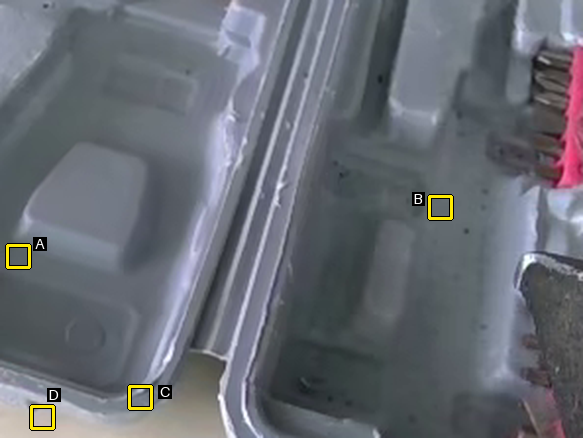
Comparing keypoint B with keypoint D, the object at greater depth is keypoint B.
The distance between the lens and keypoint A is 6.9 inches.
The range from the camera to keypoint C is 5.8 inches.
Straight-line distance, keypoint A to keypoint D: 1.5 inches.
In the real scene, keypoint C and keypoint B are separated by 3.7 inches, point to point.
